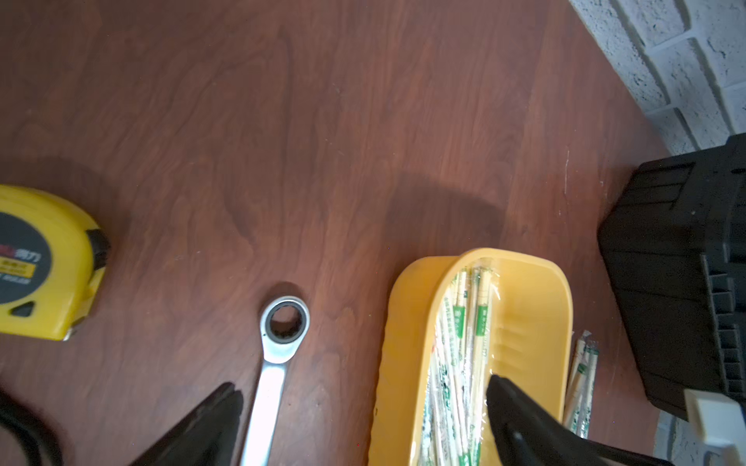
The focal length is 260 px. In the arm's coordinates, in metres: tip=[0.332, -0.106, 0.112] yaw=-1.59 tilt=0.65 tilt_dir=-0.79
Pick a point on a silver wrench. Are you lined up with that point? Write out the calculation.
Silver wrench: at (281, 345)
Where the gripper would land if lowered straight down: (306, 315)
Gap right in the picture: about -0.016 m
Gap up in the picture: about -0.014 m
Picture right, in the arm's axes = (cos(yaw), sin(yaw)) = (cos(-1.59), sin(-1.59)) = (-0.019, -1.000)
Picture up, in the arm's axes = (-sin(yaw), cos(yaw)) = (1.000, -0.019)
Move = gap right * picture right + gap up * picture up = -0.016 * (-0.019, -1.000) + (-0.014) * (1.000, -0.019) = (-0.014, 0.016) m
Target = tip + move = (0.332, -0.106) + (-0.014, 0.016) = (0.318, -0.090) m
Distance to move = sqrt((-0.014)^2 + 0.016^2) = 0.021 m
Lined up (within 0.02 m)? 0.021 >= 0.02, so no
